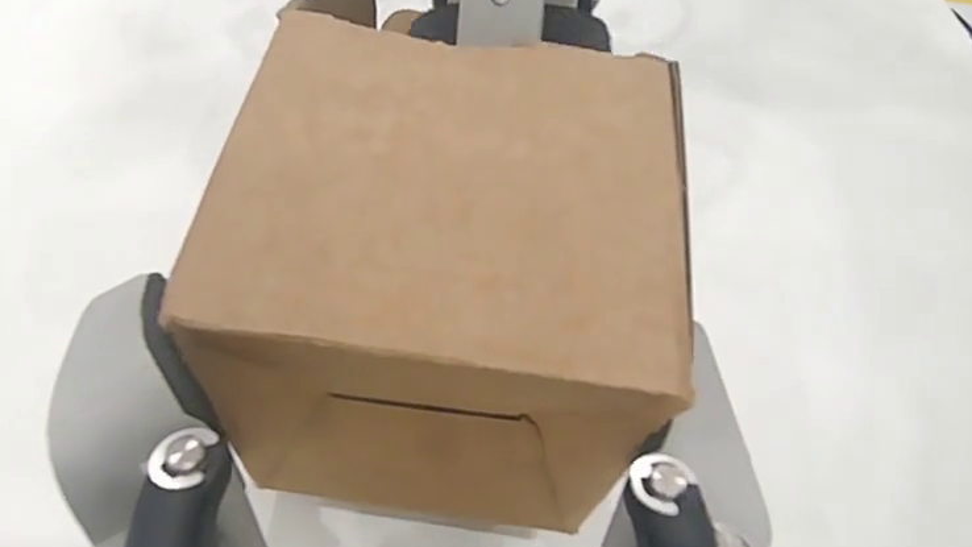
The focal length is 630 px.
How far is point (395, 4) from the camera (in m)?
0.28
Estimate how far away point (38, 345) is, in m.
0.19
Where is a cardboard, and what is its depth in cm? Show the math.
Location: (430, 291)
Edge pixels: (203, 198), (690, 339)
Size in the image = √((690 - 203)² + (339 - 198)²) = 507 px
Physical size ≈ 8.2 cm
Distance from the camera = focal length × physical size / size in the image = 630 × 8.2 / 507 = 10.2 cm
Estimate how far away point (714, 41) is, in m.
0.29
